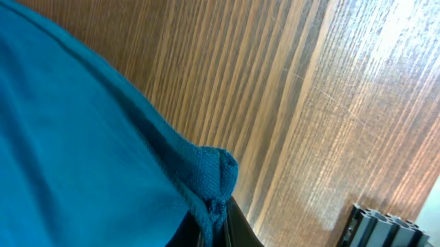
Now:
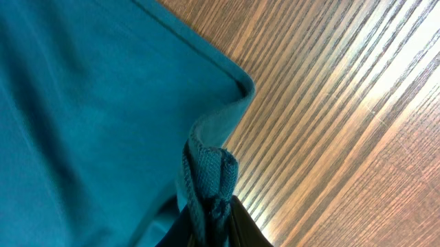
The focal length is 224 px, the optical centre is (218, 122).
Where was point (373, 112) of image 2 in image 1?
[285, 69]
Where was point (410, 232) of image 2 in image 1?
[361, 169]
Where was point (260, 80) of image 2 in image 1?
[187, 68]
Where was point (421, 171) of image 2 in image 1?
[348, 110]
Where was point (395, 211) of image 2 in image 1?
[339, 153]
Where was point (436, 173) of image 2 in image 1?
[362, 109]
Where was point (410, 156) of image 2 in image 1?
[331, 98]
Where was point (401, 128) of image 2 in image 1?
[314, 76]
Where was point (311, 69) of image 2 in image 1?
[223, 48]
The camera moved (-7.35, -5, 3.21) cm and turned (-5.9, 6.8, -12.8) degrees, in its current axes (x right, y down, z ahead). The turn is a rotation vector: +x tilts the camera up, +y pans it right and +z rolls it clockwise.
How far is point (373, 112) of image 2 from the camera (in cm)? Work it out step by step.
Match in image 1: (285, 69)
Lens distortion: small
Corrected for the turn = (285, 69) rotated by (5.9, -6.8, 12.8) degrees = (271, 60)
Shift in x = 271 - 373 = -102 px
Pixels from centre = 271 - 218 = 53 px
Depth = (focal length · move right - pixels from centre · move ahead) / shift = (224 · (-7.35) - 53 · 3.21) / (-102) = (-1646.4 - 170.13) / (-102) = -1816.53 / (-102) = 17.8 cm
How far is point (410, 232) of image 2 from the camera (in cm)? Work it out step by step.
Match in image 1: (361, 169)
Lens distortion: small
Corrected for the turn = (361, 169) rotated by (5.9, -6.8, 12.8) degrees = (314, 168)
Shift in x = 314 - 410 = -96 px
Pixels from centre = 314 - 218 = 96 px
Depth = (focal length · move right - pixels from centre · move ahead) / shift = (224 · (-7.35) - 96 · 3.21) / (-96) = (-1646.4 - 308.16) / (-96) = -1954.56 / (-96) = 20.4 cm
